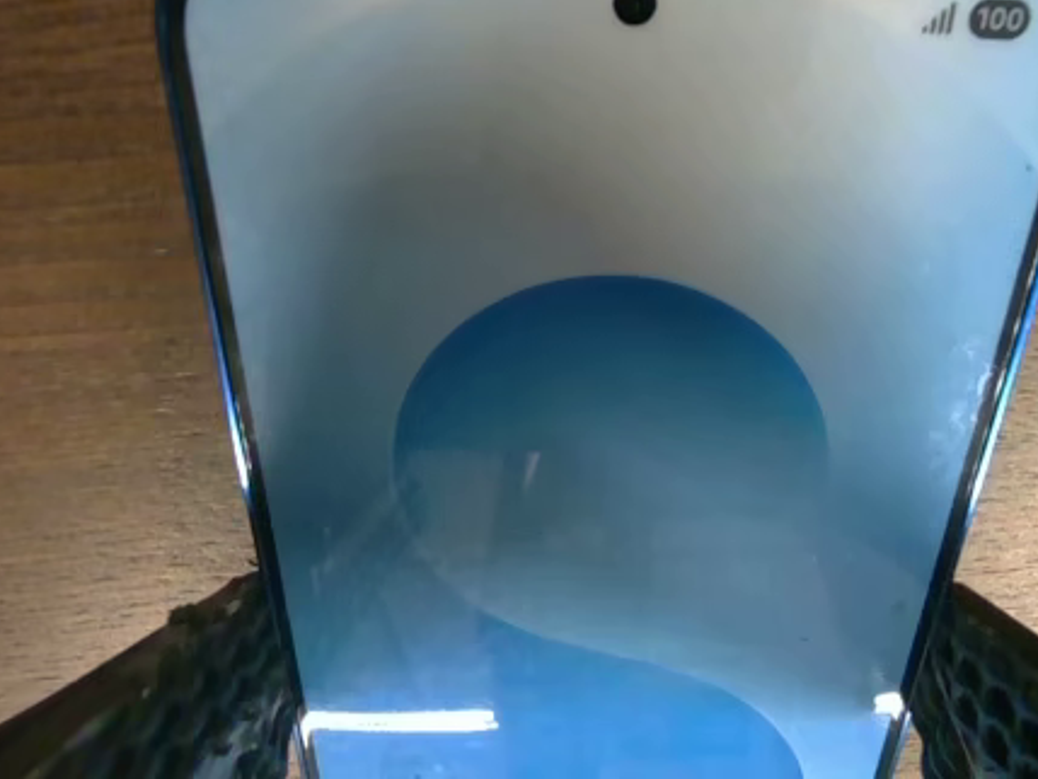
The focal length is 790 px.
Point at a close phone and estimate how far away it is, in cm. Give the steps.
Position in the image: (627, 177)
Edges: (219, 344), (1015, 365)
Apparent size = √((1015 − 219)² + (365 − 344)²) = 796 px
Physical size ≈ 7.8 cm
Distance = focal length × physical size ÷ apparent size = 790 × 7.8 ÷ 796 = 7.7 cm
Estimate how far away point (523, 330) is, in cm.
7.6
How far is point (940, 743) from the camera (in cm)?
8.9
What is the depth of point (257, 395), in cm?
7.9
